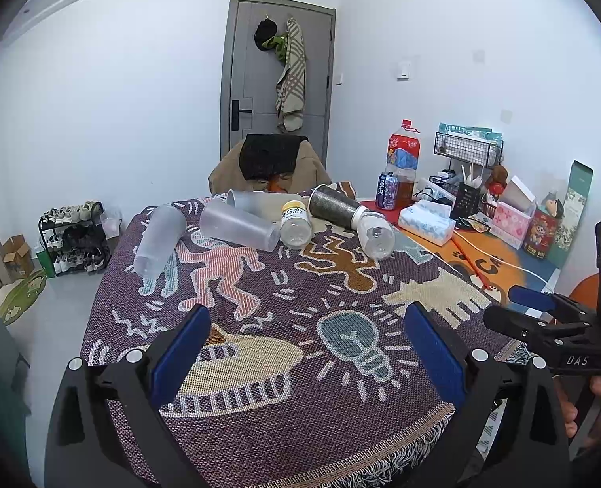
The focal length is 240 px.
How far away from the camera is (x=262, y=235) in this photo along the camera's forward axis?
45.7cm

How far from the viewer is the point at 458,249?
53.9 centimetres

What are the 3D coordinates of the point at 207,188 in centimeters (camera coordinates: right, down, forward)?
(-73.4, -43.4, 177.9)

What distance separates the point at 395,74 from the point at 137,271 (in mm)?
1527

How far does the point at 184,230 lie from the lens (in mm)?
483

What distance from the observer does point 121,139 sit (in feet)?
4.273

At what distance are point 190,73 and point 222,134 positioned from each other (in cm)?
55.8

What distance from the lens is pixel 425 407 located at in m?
0.202

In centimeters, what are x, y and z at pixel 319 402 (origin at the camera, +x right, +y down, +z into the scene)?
(1.9, 16.9, 21.9)

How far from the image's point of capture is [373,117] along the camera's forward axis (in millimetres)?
1383

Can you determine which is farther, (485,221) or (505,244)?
(485,221)

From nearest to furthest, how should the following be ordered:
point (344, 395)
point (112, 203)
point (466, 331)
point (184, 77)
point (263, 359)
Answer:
point (344, 395), point (263, 359), point (466, 331), point (184, 77), point (112, 203)

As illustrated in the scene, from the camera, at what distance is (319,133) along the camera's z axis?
6.283ft

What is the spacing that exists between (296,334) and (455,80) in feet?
4.023

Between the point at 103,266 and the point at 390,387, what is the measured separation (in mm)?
2050

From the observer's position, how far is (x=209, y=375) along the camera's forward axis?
0.236 metres

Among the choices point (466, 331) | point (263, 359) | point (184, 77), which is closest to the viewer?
point (263, 359)

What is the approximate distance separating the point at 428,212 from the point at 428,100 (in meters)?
0.815

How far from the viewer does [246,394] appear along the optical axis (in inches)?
8.78

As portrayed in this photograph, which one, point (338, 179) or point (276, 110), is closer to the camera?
point (276, 110)

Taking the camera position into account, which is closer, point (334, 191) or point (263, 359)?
point (263, 359)

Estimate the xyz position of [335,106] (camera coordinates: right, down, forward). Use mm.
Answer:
(280, -1125, 1757)

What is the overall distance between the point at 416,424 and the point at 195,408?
23.4cm
